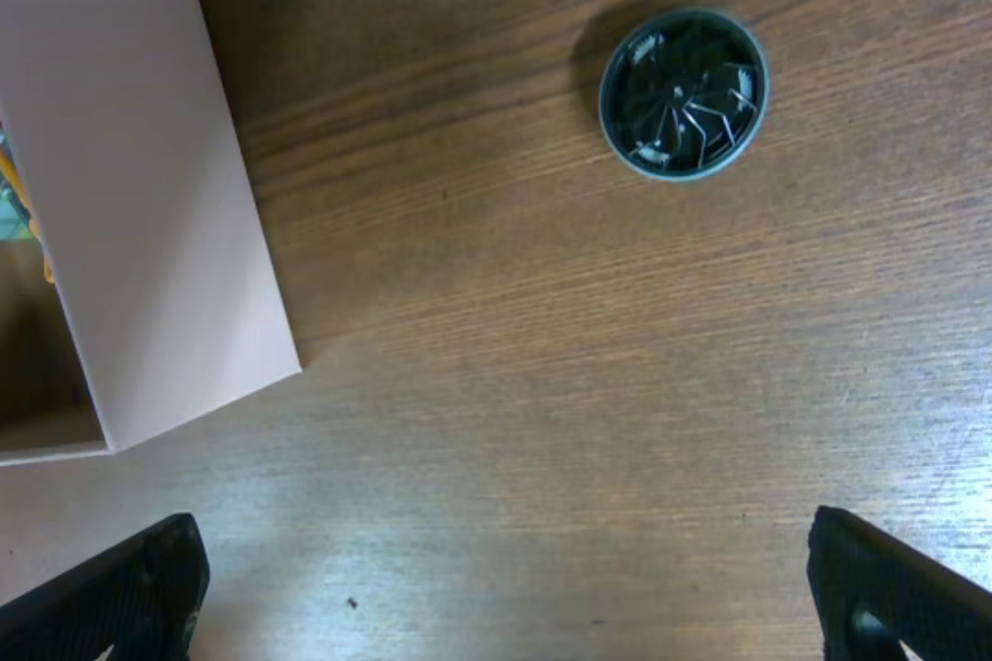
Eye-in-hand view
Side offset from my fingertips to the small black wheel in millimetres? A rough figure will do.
right: 60 millimetres
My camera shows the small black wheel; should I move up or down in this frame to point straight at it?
up
